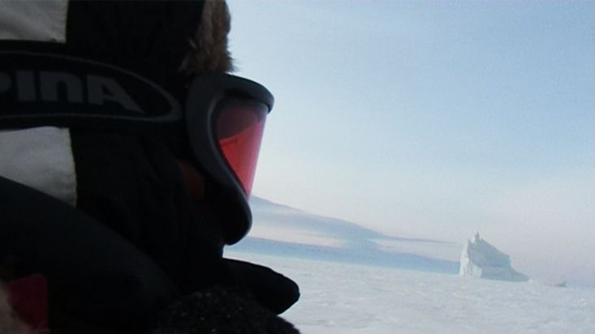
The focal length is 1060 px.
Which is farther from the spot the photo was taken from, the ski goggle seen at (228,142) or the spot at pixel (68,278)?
Looks like the ski goggle seen at (228,142).
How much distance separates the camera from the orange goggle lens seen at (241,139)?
It's 26.7 inches away.
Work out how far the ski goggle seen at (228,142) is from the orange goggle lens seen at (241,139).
That's roughly 0.8 inches.
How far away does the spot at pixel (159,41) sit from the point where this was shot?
About 24.2 inches.
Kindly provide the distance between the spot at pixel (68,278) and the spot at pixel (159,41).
roughly 5.9 inches
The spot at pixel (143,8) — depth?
The depth is 24.0 inches.
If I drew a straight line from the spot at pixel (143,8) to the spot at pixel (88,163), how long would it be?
Best guess: 3.9 inches.
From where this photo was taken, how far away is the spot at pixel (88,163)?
Depth: 22.7 inches.
